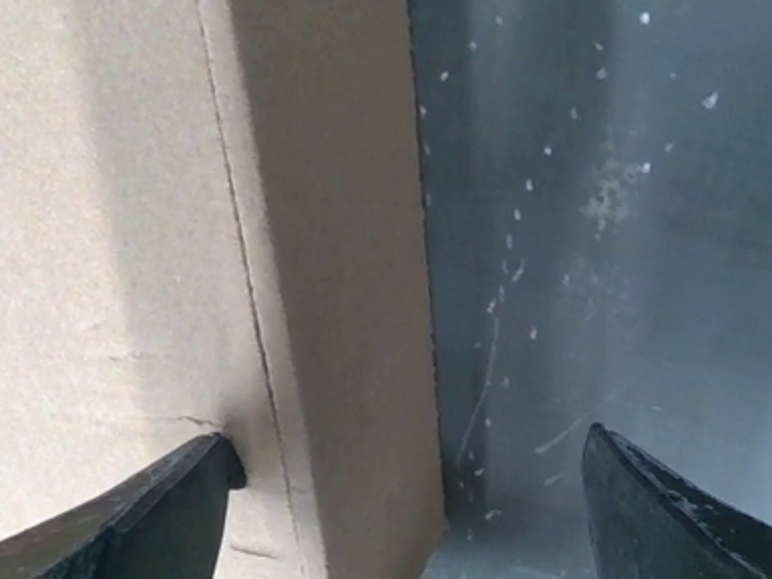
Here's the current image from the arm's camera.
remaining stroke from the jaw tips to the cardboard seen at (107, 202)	1.9 centimetres
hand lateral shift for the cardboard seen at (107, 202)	left: 4.8 centimetres
